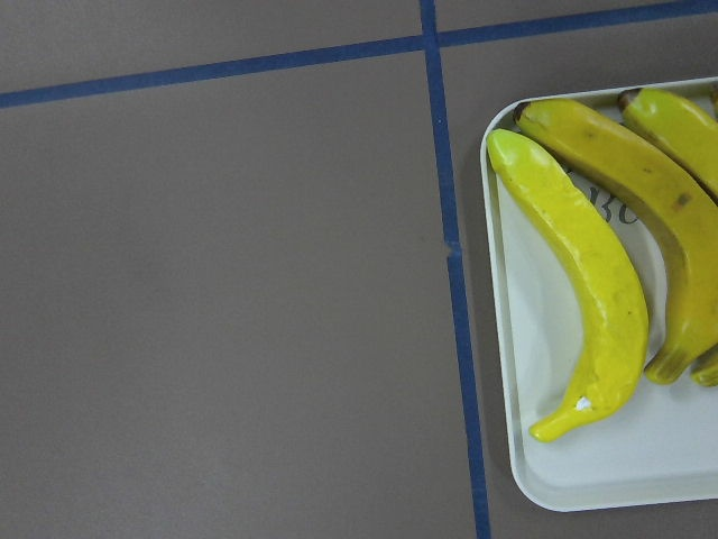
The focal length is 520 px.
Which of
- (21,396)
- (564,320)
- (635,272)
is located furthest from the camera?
(21,396)

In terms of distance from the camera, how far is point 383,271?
0.347m

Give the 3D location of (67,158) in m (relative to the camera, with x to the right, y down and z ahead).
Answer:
(-0.199, -0.077, 0.355)

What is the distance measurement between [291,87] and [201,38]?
0.068 metres

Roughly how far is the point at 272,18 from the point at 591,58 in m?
0.208

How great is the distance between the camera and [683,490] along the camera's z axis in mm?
339

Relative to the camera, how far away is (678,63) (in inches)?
13.02

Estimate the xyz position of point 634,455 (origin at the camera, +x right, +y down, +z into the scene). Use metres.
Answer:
(0.181, 0.120, 0.343)

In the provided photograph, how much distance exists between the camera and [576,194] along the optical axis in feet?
1.001

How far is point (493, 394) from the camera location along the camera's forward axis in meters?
0.347

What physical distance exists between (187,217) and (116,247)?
0.178 feet

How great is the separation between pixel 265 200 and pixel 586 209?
0.201 m

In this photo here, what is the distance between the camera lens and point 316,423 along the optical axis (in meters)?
0.355

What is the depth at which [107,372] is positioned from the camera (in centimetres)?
36.1

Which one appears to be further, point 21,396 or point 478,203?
point 21,396

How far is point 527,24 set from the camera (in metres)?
0.334

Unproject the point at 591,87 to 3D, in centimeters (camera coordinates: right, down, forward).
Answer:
(14.9, -11.9, 33.4)

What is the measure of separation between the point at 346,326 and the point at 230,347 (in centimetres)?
8.0

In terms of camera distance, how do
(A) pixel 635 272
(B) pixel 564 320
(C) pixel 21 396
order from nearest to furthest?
(A) pixel 635 272 → (B) pixel 564 320 → (C) pixel 21 396

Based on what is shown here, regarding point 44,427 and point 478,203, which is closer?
point 478,203

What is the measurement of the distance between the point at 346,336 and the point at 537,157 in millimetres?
165

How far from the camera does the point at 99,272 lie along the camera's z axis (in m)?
0.358
